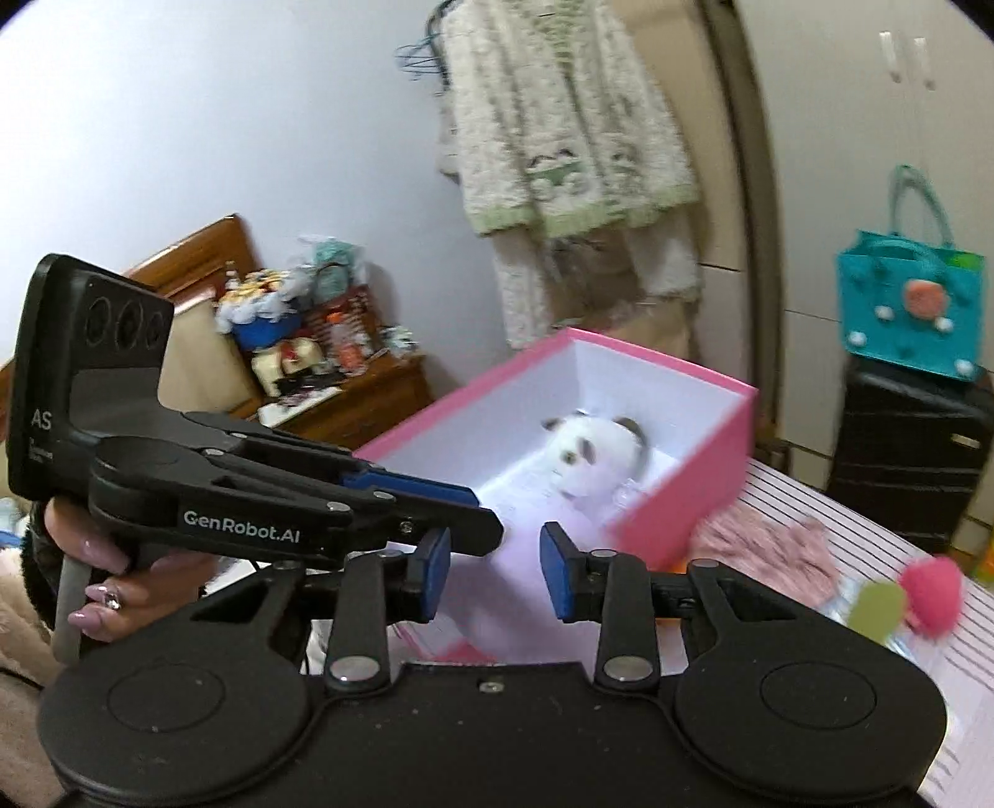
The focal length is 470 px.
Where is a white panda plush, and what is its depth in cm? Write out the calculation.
Location: (591, 455)
Edge pixels: (591, 416), (602, 494)
Apparent span = √((602 - 591)² + (494 - 416)²) = 79 px
True span ≈ 6.6 cm
Distance = focal length × true span / apparent span = 470 × 6.6 / 79 = 39.3 cm
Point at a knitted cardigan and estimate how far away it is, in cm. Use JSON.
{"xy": [571, 144], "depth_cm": 85.0}
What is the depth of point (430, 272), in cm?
152.4
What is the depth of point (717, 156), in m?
0.91
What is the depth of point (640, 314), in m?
1.17
